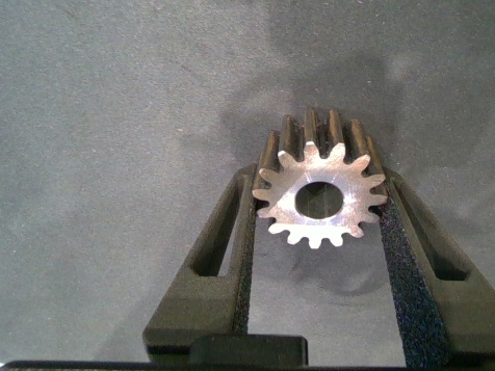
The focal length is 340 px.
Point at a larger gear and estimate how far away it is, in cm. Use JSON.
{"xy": [332, 203], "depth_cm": 11.2}
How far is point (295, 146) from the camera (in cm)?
10.6
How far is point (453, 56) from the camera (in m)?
0.101
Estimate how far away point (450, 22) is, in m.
0.096
